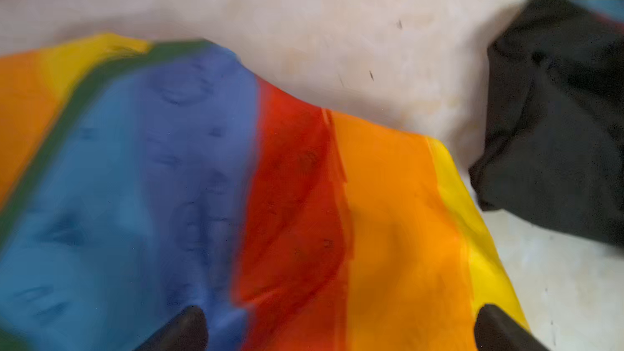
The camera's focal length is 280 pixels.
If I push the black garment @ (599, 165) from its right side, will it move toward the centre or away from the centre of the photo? Toward the centre
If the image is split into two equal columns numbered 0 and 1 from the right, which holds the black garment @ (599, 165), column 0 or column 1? Column 0
